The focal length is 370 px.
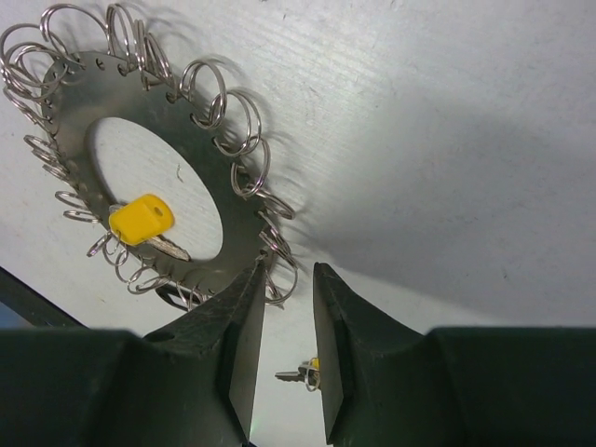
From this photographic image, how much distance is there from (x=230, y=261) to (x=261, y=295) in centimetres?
6.5

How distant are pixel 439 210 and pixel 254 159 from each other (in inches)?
2.73

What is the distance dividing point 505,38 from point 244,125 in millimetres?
84

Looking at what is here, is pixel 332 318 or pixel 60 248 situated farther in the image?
pixel 60 248

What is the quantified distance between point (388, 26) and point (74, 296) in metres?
0.395

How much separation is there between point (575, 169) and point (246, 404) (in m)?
0.102

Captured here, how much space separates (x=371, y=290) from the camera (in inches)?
6.08

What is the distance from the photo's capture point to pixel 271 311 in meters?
0.203

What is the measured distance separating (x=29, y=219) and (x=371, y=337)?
13.02 inches

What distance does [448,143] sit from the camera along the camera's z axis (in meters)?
0.103

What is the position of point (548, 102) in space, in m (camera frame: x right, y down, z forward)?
(0.060, -0.028, 0.086)

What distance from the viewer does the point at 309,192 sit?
13.8 centimetres

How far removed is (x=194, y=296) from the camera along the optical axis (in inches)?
9.08

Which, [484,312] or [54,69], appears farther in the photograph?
[54,69]

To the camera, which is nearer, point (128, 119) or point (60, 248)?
point (128, 119)

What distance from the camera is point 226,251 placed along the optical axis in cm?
18.3

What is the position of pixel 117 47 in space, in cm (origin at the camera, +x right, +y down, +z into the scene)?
(-6.9, -6.8, 14.0)

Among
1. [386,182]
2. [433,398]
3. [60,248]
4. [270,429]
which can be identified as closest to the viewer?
[433,398]

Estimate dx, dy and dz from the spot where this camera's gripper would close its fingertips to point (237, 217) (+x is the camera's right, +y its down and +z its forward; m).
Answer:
(-0.023, -0.021, 0.012)

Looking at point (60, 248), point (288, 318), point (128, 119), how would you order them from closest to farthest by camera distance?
point (128, 119)
point (288, 318)
point (60, 248)

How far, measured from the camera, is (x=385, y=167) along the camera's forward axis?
0.117 m

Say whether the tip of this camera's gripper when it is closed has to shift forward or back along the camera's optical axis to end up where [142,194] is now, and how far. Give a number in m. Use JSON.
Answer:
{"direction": "forward", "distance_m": 0.046}

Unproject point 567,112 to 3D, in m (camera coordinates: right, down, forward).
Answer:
(0.064, -0.026, 0.086)

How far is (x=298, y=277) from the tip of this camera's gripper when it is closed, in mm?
26

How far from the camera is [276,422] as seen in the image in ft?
1.014

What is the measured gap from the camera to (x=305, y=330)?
0.197 m

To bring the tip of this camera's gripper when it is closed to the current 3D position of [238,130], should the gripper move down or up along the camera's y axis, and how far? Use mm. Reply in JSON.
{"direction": "up", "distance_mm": 53}
